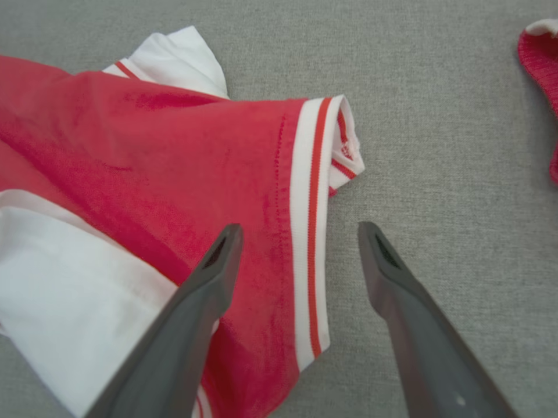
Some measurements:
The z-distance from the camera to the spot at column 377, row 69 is 0.171m.
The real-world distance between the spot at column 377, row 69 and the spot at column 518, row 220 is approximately 0.114m.
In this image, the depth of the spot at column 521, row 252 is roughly 0.131m.
